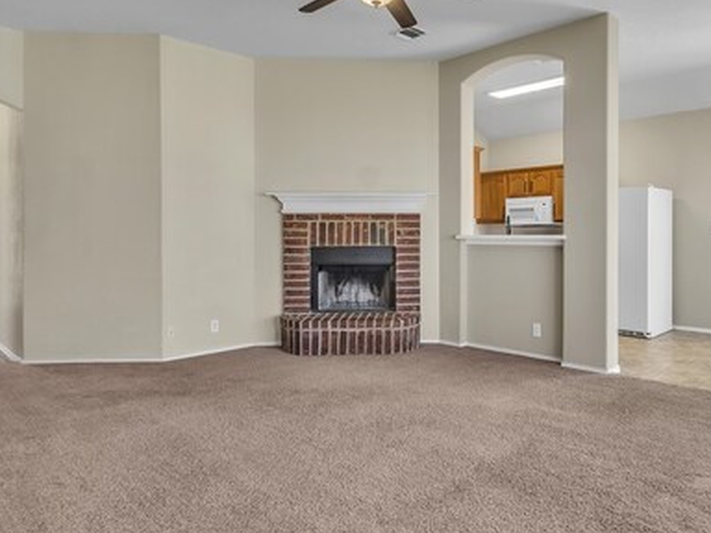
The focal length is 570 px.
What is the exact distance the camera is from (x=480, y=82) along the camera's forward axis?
18.6 ft

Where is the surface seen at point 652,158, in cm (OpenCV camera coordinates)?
(368, -134, 651)

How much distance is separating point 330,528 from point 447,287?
3.71m

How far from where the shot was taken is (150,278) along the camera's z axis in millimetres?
5347

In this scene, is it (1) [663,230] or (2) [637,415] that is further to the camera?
(1) [663,230]

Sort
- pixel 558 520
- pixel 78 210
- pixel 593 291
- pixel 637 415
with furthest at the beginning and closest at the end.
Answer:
1. pixel 78 210
2. pixel 593 291
3. pixel 637 415
4. pixel 558 520

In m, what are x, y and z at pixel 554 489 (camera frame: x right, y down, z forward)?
(0.89, 0.99, 2.47)

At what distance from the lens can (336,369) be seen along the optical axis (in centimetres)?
486

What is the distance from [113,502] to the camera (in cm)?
264

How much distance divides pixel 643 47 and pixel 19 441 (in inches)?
219

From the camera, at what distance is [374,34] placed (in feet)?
16.2

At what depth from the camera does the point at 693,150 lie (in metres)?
6.12

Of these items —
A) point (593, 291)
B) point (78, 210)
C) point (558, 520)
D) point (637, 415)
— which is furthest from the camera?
point (78, 210)

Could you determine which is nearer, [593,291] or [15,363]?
[593,291]

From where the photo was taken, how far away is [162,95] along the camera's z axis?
5.25 meters

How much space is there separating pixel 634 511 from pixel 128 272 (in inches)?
177

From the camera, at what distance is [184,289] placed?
5502 millimetres

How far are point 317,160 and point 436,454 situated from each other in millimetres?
3646

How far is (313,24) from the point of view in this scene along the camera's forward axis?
4786 mm

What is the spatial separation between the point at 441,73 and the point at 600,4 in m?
1.90

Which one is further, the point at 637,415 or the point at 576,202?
the point at 576,202

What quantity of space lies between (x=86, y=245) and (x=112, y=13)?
6.41ft

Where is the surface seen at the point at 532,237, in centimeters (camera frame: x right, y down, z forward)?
(161, -26, 495)
